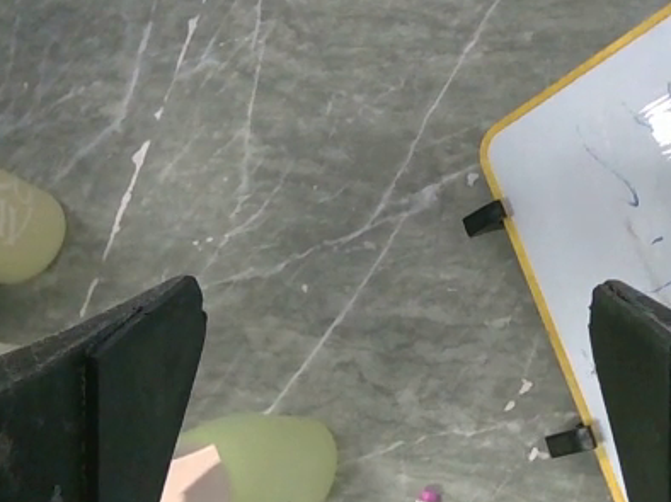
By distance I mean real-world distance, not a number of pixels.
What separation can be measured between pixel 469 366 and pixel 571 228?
0.113 meters

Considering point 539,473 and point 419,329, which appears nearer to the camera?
point 539,473

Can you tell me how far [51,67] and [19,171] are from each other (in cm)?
9.5

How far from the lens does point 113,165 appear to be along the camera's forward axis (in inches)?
21.67

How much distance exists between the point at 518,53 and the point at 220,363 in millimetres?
311

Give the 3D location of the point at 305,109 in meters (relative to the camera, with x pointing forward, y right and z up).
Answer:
(0.517, -0.022, 0.109)

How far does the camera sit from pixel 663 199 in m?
0.349

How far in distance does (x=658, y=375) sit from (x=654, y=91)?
0.977ft

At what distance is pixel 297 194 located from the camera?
500mm

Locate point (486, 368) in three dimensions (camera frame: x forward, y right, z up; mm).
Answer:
(432, 98, -76)

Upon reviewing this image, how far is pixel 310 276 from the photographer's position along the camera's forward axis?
0.481m

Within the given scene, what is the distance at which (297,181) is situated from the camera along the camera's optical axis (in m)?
0.503

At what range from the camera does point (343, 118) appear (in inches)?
19.94

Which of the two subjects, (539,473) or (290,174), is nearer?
(539,473)

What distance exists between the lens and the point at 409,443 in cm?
43.4

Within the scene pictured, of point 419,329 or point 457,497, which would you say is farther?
point 419,329

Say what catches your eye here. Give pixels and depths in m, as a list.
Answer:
- table (395, 300): 0.460 m

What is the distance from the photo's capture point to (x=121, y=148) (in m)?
0.553
